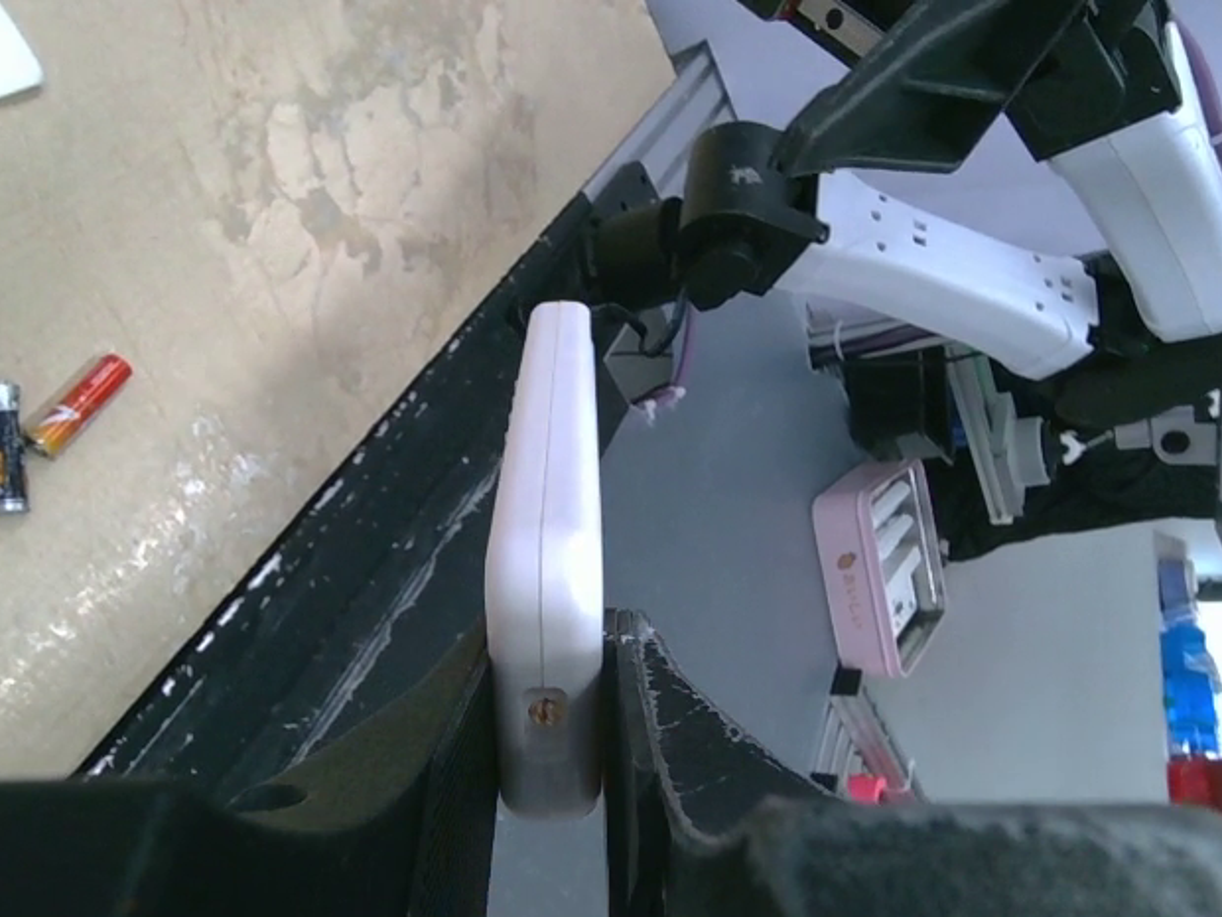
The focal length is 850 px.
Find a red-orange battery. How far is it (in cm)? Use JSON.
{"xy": [62, 419], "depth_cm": 28.0}
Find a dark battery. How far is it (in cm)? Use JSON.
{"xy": [10, 492], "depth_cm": 26.8}
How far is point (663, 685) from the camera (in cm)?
10.5
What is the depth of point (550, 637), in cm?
11.4
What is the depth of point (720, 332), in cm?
69.3
